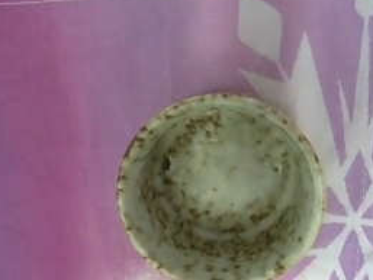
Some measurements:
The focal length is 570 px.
[request] Please give distance of the spot at pixel (96, 92) from the cup located at (221, 190). [millimeters] A rough figure will do. Say it as you would aloud.
[reply] sixty-five millimetres
[request] farther from camera: the spot at pixel (304, 250) or the spot at pixel (64, 144)?
[reply] the spot at pixel (64, 144)
[request] What distance is the cup located at (221, 190) from the camera at? [millimeters] A rough figure will do. Say it as you would aloud.
[reply] two hundred thirty-five millimetres
[request] what's the real distance the spot at pixel (370, 169) to the spot at pixel (304, 250)
[millimeters] A rough figure will do. Say it as you would aloud.
[reply] forty-seven millimetres
[request] How far from the camera would you say the spot at pixel (370, 169) is? [millimeters] A rough figure will do. Say it as you would aloud.
[reply] two hundred twenty-nine millimetres
[request] Between the spot at pixel (139, 212) and the spot at pixel (64, 144), how far is it? [millimeters] A rough figure will do. Say it as you would aloud.
[reply] fifty-two millimetres
[request] In this picture, how far from the camera is the spot at pixel (142, 31)? [millimeters] A rough figure will do. Say it as you would aloud.
[reply] two hundred thirty millimetres
